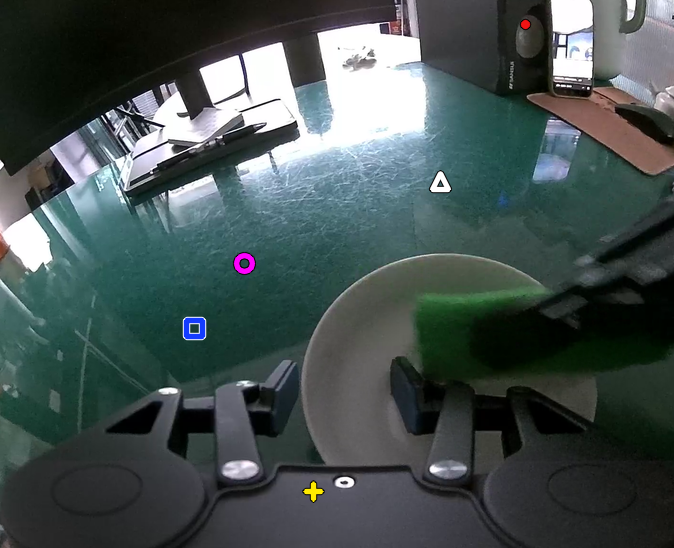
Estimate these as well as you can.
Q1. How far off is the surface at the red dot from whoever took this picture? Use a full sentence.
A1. The z-distance from the camera to the surface at the red dot is 0.334 metres.

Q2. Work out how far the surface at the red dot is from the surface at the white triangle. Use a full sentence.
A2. Measured in 3D, the distance from the surface at the red dot to the surface at the white triangle is 0.303 metres.

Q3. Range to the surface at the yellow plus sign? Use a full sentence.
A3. The camera is separated from the surface at the yellow plus sign by 0.056 metres.

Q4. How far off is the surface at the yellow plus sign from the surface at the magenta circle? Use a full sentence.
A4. The segment joining the surface at the magenta circle and the surface at the yellow plus sign has a length of 0.221 metres.

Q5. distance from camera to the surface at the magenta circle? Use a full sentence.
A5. The surface at the magenta circle appears at a camera distance of 0.261 metres.

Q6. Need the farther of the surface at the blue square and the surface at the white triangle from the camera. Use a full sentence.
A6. Seen from the camera, of the surface at the blue square and the surface at the white triangle the further one is the surface at the white triangle.

